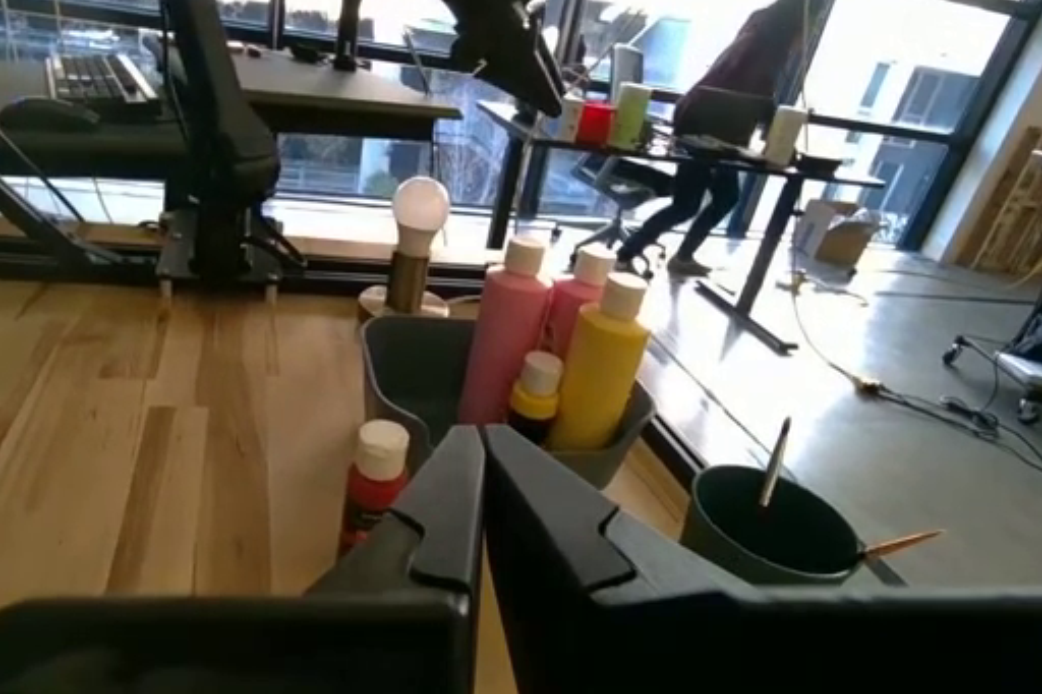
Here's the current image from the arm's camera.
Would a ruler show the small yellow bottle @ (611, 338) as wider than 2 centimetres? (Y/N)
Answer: Y
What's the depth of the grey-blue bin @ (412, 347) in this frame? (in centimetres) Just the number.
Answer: 54.3
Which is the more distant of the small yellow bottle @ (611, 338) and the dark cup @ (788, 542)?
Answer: small yellow bottle
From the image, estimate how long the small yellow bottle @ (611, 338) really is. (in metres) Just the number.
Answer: 0.126
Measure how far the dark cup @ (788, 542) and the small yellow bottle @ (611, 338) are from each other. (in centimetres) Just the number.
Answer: 15.4
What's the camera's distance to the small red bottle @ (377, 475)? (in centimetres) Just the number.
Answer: 35.2
